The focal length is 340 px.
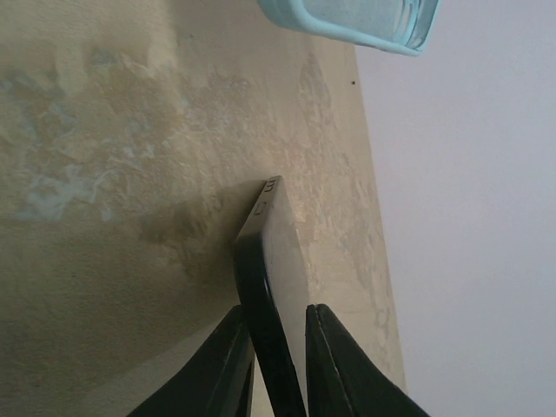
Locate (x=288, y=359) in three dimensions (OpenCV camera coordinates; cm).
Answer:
(0.2, 3.6, 7.9)

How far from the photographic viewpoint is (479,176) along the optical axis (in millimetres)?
421

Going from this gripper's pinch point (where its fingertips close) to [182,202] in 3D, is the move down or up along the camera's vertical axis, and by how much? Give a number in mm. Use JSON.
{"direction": "up", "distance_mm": 35}

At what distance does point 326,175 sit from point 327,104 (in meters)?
0.076

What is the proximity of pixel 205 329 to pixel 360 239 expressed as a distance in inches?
10.35

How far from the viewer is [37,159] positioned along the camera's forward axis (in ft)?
0.316

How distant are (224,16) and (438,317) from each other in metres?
0.473

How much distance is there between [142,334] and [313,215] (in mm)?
172

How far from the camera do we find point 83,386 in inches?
3.98

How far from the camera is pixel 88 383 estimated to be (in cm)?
10.2

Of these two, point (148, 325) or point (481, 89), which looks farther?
point (481, 89)

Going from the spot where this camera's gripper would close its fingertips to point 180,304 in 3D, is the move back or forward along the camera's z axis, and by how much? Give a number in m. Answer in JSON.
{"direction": "forward", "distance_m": 0.043}

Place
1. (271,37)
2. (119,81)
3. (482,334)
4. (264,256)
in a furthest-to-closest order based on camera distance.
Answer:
(482,334) → (271,37) → (119,81) → (264,256)

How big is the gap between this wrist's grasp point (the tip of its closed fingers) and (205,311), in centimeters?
6.6

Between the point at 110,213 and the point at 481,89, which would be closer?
the point at 110,213

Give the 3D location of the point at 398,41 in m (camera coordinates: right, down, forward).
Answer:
(0.055, -0.076, 0.155)

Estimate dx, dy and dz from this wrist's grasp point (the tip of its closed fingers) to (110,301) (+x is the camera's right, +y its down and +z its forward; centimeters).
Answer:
(-5.6, -0.2, 1.6)

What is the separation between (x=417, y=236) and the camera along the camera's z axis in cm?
47.2

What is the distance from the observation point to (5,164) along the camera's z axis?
8.9cm

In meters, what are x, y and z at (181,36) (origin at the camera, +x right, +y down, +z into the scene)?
(-0.045, -0.078, 0.155)

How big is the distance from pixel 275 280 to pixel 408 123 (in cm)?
41.7

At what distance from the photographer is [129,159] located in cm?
12.4

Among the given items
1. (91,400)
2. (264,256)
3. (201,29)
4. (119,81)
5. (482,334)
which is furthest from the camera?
(482,334)

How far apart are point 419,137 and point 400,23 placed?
1.030 feet

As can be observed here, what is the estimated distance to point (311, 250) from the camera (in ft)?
0.850

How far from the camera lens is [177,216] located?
14.2 centimetres
